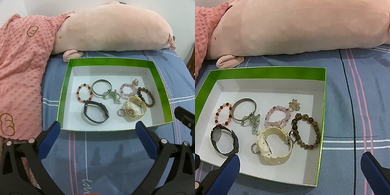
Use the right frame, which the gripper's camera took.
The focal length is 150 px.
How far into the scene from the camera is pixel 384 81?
315 mm

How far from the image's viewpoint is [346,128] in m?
0.263

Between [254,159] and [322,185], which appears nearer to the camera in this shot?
[322,185]

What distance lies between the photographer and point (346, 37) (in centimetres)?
32.7

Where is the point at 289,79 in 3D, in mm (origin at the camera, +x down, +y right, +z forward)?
(-37, -6, 303)

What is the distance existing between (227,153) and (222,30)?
35.5 centimetres

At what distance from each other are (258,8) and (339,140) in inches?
15.02

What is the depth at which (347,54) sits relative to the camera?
1.277ft

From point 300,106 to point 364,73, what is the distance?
0.190 meters

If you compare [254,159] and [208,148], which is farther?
[208,148]

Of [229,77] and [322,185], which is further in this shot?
[229,77]

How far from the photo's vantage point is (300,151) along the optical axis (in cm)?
24.8

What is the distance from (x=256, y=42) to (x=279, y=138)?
0.848ft

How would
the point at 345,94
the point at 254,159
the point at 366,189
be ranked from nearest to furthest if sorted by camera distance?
the point at 366,189, the point at 254,159, the point at 345,94

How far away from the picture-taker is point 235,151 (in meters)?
0.255

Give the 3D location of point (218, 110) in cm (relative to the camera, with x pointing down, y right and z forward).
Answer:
(2.7, -18.4, 32.5)

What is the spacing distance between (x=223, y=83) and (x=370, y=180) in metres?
0.372

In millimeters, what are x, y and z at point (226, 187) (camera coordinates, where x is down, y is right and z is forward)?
(60, -47, 78)

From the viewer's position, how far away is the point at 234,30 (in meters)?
0.367

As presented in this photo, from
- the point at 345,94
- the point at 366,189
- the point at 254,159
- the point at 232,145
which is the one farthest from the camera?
the point at 345,94

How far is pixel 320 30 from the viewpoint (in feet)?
1.051

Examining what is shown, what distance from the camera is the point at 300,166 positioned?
23.3cm

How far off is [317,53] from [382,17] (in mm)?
214
